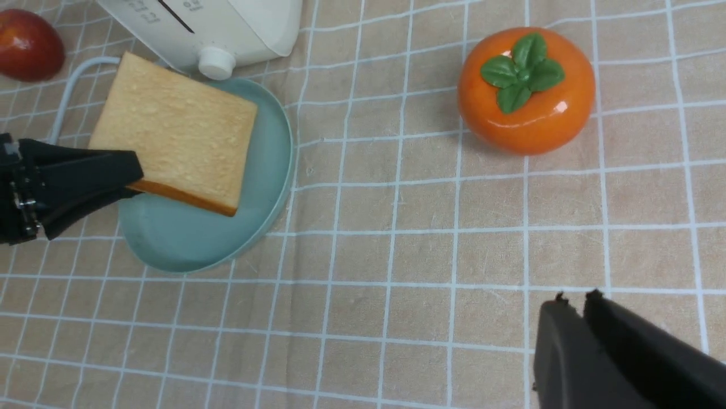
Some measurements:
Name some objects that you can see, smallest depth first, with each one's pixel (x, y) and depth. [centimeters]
- orange persimmon: [522, 91]; 32.0 cm
- teal plate: [167, 235]; 47.3 cm
- red apple: [31, 50]; 59.1 cm

